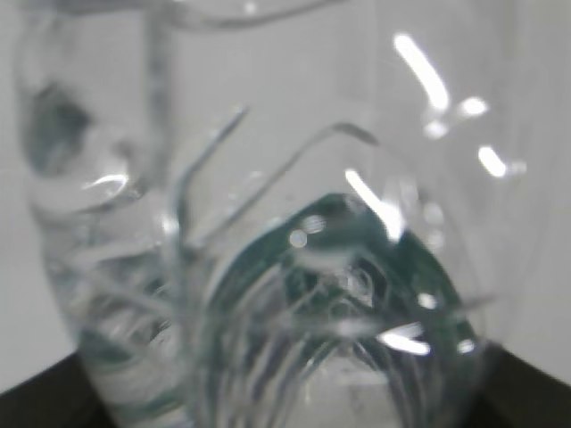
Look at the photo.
> Give me the range from the camera to the spot at (472, 388). Give it in metres. Return JSON.
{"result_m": 0.070}
> Compute the norm of the vector from the spot at (556, 385) to the spot at (519, 366). Give it in metres. Return JSON.
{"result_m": 0.007}
> In this picture, how far from the camera is the spot at (119, 343) (metres)? Return JSON.
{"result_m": 0.082}
